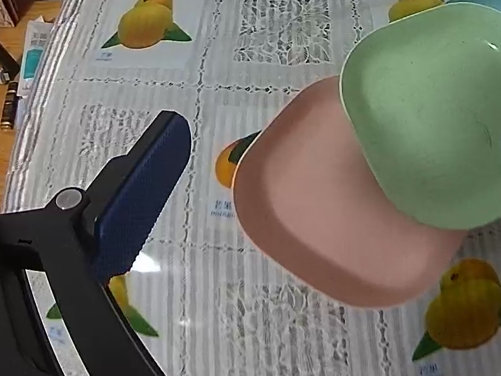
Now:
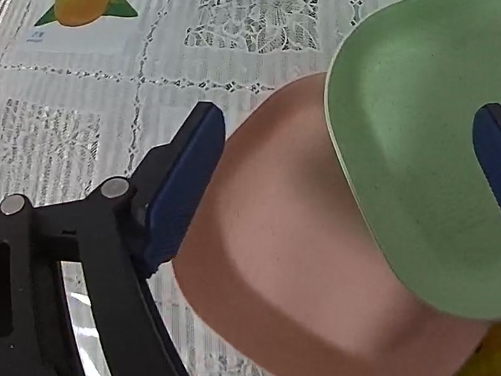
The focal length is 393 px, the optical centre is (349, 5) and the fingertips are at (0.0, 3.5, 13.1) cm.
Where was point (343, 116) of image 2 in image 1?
[353, 100]
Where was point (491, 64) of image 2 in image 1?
[454, 67]
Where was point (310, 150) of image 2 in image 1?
[330, 130]
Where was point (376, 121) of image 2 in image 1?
[376, 108]
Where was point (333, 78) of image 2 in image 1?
[346, 75]
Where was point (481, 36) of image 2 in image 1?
[448, 49]
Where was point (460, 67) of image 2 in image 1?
[434, 70]
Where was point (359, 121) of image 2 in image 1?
[364, 109]
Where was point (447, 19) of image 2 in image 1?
[422, 37]
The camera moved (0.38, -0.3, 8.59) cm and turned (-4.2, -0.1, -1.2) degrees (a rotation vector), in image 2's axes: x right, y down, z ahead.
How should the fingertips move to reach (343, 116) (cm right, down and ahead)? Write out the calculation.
Same point in image 1: (353, 100)
Lens distortion: small
Without the rotation = (353, 100) rotated by (4.2, 0.1, 1.2) degrees = (352, 70)
Disparity in y = 70 - 116 = -46 px
Pixels from centre = 70 - 5 = 65 px
Depth = (focal length * move down - pixels from centre * move ahead) / disparity = (393 * (-0.3) - 65 * 8.59) / (-46) = (-117.9 - 558.35) / (-46) = -676.25 / (-46) = 14.7 cm
Right of the camera ≈ -0.2 cm
Down from the camera ≈ 4.3 cm
From the fingertips = (right, down, depth) - fingertips = (-0.2, 4.3, 14.7) - (0.0, 3.5, 13.1) = (-0.2, 0.8, 1.6) cm
Between the fingers? maybe
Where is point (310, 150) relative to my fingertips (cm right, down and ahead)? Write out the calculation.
Same point in image 1: (330, 130)
Lens distortion: small
Without the rotation = (330, 130) rotated by (4.2, 0.1, 1.2) degrees = (329, 99)
Disparity in y = 99 - 150 = -51 px
Pixels from centre = 99 - 5 = 94 px
Depth = (focal length * move down - pixels from centre * move ahead) / disparity = (393 * (-0.3) - 94 * 8.59) / (-51) = (-117.9 - 807.46) / (-51) = -925.36 / (-51) = 18.1 cm
Right of the camera ≈ -1.9 cm
Down from the camera ≈ 7.0 cm
From the fingertips = (right, down, depth) - fingertips = (-1.9, 7.0, 18.1) - (0.0, 3.5, 13.1) = (-1.9, 3.5, 5.0) cm
Between the fingers? no
